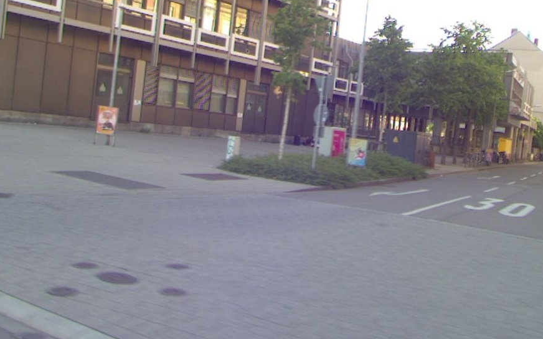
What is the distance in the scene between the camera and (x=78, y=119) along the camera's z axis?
28.9 metres

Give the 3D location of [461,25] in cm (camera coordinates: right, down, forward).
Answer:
(1175, -860, 3700)

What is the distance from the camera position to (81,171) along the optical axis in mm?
13295

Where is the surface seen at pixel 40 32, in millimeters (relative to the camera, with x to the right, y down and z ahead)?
(-9896, -5711, 26854)

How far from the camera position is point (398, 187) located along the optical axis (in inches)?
799

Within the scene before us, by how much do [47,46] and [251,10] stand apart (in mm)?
13068

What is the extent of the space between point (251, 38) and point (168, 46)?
741 cm

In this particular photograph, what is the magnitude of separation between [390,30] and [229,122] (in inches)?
521

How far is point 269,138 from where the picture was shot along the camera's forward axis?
128 ft

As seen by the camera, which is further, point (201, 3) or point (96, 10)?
point (201, 3)

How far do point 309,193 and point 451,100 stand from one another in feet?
84.2

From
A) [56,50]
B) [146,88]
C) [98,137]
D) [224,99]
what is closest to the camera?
[98,137]

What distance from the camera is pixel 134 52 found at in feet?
100

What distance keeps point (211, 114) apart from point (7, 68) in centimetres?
1164

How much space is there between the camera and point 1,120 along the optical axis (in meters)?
26.2

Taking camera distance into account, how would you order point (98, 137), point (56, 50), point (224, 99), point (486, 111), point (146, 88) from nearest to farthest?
1. point (98, 137)
2. point (56, 50)
3. point (146, 88)
4. point (224, 99)
5. point (486, 111)

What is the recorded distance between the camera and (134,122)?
102ft

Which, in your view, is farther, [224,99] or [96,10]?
[224,99]

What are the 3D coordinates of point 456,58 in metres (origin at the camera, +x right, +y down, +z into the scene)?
(11.59, -6.65, 37.43)

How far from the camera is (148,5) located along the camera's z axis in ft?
103

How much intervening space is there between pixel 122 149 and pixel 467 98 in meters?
24.4

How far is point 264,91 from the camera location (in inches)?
1506

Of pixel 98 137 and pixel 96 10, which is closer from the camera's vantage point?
pixel 98 137
